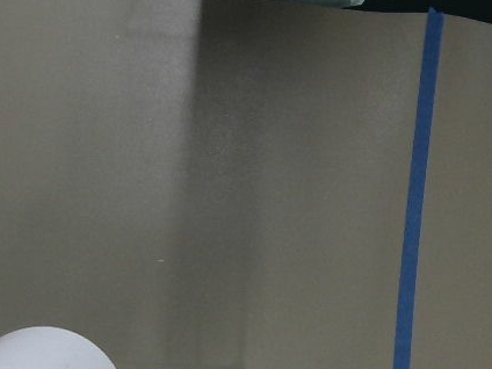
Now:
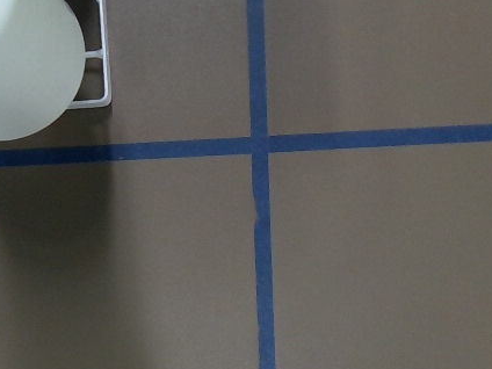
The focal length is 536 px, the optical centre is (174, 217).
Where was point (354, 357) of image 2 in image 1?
out of view
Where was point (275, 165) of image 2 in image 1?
out of view
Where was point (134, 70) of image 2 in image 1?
out of view
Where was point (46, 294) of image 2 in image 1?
out of view
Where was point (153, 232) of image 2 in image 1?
out of view
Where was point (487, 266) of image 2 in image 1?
out of view
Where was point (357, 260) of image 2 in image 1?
out of view
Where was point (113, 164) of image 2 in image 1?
out of view
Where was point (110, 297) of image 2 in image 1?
out of view
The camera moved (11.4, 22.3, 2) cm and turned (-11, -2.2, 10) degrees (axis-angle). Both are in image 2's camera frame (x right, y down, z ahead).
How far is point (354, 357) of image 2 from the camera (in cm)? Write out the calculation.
In image 1: out of view, so can't triangulate
Depth by eye ≈ 32.2 cm
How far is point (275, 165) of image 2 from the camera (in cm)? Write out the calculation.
In image 1: out of view, so can't triangulate
Depth by eye ≈ 31.6 cm
